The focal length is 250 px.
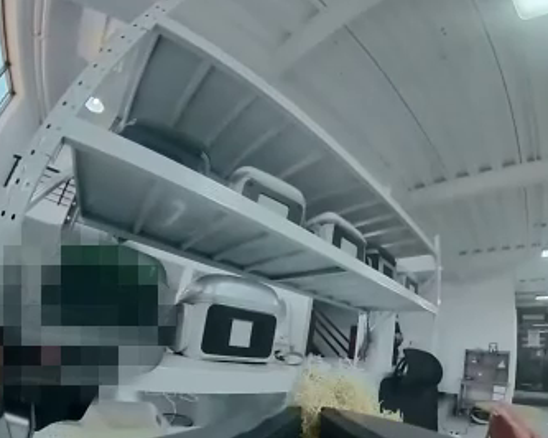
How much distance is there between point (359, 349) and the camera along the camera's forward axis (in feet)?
5.483

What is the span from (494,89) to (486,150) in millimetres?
655

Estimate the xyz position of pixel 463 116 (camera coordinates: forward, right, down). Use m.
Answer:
(1.674, 1.441, -0.913)

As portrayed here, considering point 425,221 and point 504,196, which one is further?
point 425,221

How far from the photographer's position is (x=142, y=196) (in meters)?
0.681

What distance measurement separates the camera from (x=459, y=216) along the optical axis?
273.6 centimetres

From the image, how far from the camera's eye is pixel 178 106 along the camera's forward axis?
93.7 centimetres

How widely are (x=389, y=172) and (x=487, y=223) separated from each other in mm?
1678

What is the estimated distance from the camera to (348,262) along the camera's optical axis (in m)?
0.845

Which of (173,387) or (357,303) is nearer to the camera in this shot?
(173,387)

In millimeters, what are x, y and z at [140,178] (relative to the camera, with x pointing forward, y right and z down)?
(571, -306, -102)

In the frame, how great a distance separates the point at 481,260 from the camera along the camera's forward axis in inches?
132.79

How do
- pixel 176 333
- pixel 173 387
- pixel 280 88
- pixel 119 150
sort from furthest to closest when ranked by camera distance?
1. pixel 280 88
2. pixel 176 333
3. pixel 119 150
4. pixel 173 387

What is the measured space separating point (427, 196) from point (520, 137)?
1.102m

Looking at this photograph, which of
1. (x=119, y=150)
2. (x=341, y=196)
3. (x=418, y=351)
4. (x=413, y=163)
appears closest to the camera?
(x=119, y=150)

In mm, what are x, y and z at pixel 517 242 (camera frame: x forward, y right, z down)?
(2703, 3575, 121)

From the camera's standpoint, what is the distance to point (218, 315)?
2.216ft

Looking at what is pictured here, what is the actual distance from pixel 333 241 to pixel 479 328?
472.9cm

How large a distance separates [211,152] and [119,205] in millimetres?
510

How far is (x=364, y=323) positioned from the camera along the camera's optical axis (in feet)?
5.762

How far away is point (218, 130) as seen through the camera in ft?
3.385

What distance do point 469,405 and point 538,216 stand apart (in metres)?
3.499

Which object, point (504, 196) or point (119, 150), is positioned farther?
point (504, 196)
